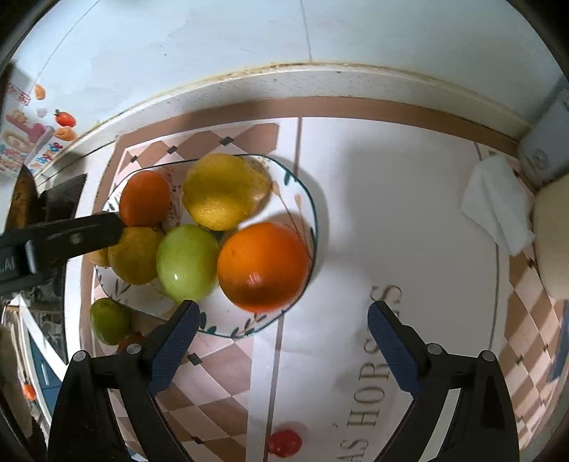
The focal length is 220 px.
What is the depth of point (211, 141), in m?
0.231
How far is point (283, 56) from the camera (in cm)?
17.3
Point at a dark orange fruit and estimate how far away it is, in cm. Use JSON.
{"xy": [263, 263], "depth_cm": 12.6}
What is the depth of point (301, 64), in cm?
18.1
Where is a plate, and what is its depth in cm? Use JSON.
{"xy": [289, 204], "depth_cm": 17.8}
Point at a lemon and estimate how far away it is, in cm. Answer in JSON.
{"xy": [224, 189], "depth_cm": 14.4}
